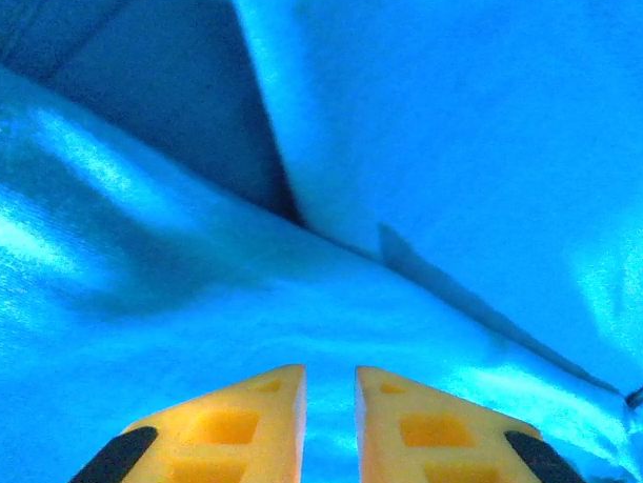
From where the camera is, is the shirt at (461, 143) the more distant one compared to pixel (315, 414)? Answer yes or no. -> No.
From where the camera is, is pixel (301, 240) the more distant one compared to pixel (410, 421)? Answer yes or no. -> Yes.
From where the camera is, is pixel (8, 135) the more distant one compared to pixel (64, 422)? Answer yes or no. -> No.
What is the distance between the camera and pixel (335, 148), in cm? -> 9.7 centimeters.
